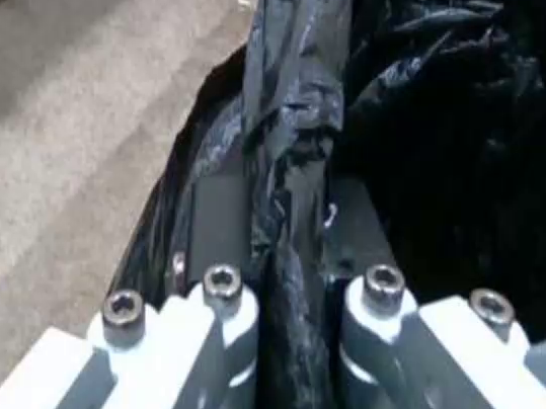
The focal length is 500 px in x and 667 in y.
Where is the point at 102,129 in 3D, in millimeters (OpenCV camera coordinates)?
(-224, -74, 628)

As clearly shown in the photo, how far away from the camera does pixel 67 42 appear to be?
0.72m

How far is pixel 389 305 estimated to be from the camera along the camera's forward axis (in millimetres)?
95

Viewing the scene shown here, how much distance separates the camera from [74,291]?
19.07 inches

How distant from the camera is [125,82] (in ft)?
2.28

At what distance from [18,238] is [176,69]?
1.058 feet

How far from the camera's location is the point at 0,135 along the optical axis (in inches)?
22.72

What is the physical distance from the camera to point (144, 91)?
2.270ft

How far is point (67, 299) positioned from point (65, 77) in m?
0.30

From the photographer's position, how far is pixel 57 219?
20.77 inches

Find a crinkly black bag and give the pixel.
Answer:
(511, 69)

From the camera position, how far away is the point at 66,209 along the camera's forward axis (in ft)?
1.77

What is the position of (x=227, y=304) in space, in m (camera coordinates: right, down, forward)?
(-0.009, 0.014, 0.093)

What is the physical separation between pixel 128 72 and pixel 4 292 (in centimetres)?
32.7

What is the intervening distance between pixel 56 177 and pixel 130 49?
0.24m
